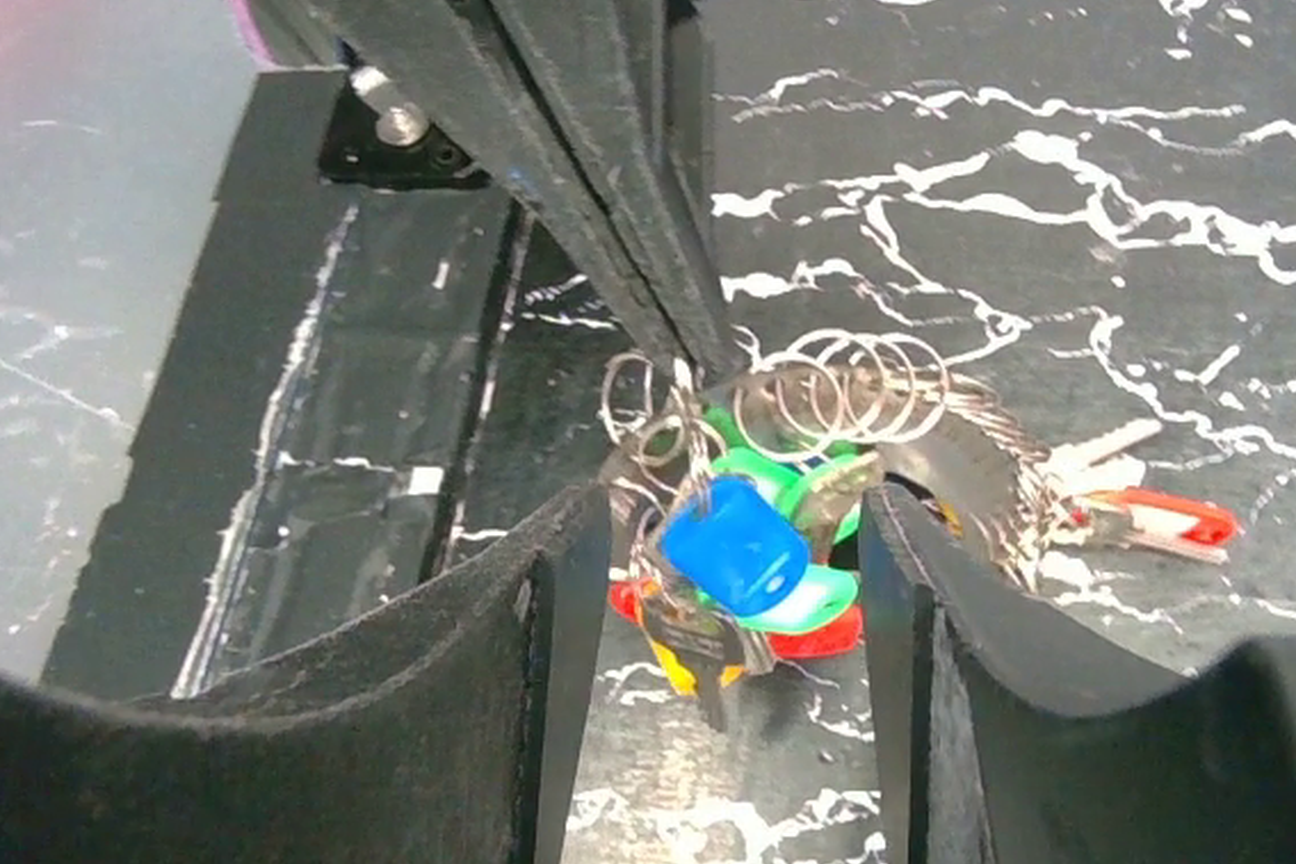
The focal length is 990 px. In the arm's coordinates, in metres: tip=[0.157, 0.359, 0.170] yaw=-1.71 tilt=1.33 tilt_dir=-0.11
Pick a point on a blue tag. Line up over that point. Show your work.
Blue tag: at (735, 548)
Spot straight below the gripper: (766, 580)
Gap right in the image ≈ -0.005 m
Gap up in the image ≈ 0.006 m
Image right, in the arm's axes = (cos(yaw), sin(yaw)) = (cos(-1.71), sin(-1.71)) = (-0.139, -0.990)
Image up, in the arm's axes = (-sin(yaw), cos(yaw)) = (0.990, -0.139)
Move = gap right × image right + gap up × image up = -0.005 × (-0.139, -0.990) + 0.006 × (0.990, -0.139) = (0.007, 0.004) m
Target = tip + move = (0.157, 0.359) + (0.007, 0.004) = (0.164, 0.363) m
Distance to move = √(0.007² + 0.004²) = 0.008 m
Lined up to begin with (within 0.02 m)? 0.008 < 0.02, so yes
